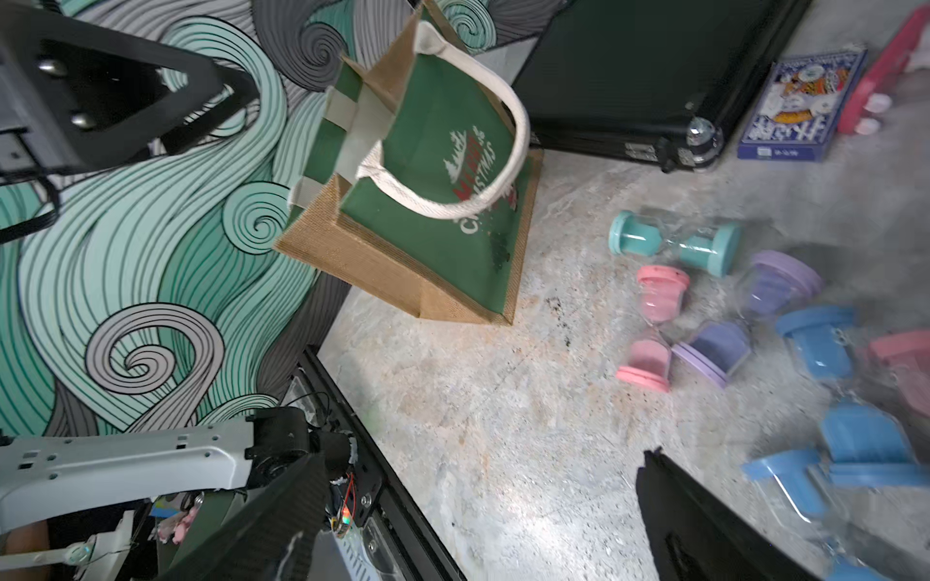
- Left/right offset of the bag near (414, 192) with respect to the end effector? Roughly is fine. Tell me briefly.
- 5 centimetres left, approximately.
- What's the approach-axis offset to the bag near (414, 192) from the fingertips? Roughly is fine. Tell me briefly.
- 23 centimetres forward.
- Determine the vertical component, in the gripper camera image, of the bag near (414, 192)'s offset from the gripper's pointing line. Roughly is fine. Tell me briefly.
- Estimate: 3 centimetres up.
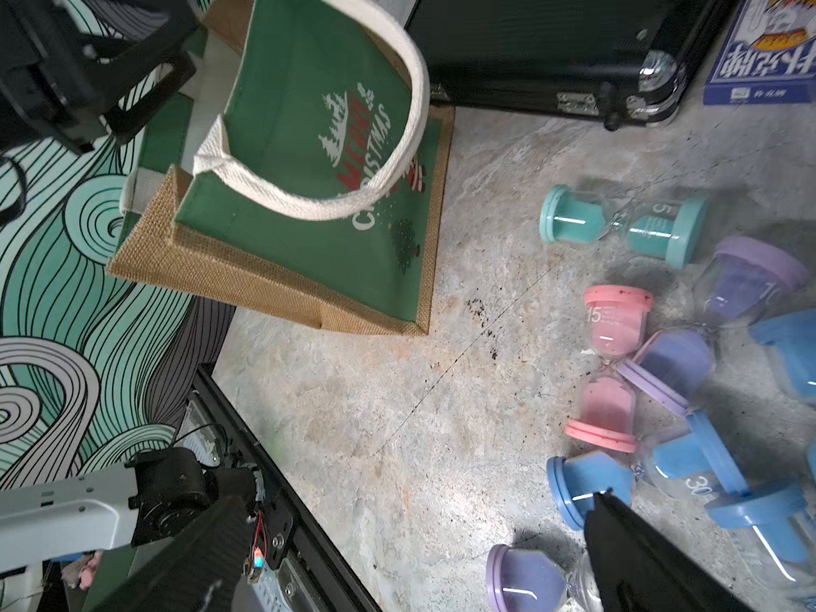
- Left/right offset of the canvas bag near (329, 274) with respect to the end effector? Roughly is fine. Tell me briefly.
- 7 centimetres left, approximately.
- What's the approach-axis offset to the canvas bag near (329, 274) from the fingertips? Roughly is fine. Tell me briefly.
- 21 centimetres forward.
